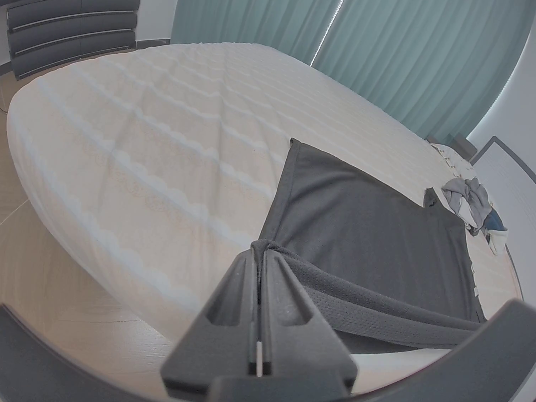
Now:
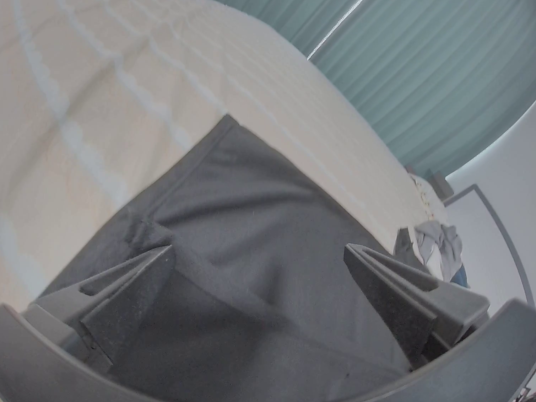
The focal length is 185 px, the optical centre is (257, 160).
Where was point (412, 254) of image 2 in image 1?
[442, 207]
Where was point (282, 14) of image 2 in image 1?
[277, 30]
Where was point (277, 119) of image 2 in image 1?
[316, 132]
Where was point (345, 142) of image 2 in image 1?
[365, 133]
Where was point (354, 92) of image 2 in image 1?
[361, 82]
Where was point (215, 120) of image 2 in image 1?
[288, 144]
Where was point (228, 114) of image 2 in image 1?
[292, 138]
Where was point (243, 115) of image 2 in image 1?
[299, 136]
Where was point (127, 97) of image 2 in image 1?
[240, 142]
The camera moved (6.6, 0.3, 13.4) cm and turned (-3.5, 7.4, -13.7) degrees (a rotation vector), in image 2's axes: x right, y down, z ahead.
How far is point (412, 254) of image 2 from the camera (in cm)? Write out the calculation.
Same point in image 1: (442, 207)
Lens distortion: too large to triangulate
Depth: about 33.6 cm
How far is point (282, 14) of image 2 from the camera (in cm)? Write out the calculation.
Same point in image 1: (277, 30)
Lens distortion: too large to triangulate
Depth: about 128.1 cm
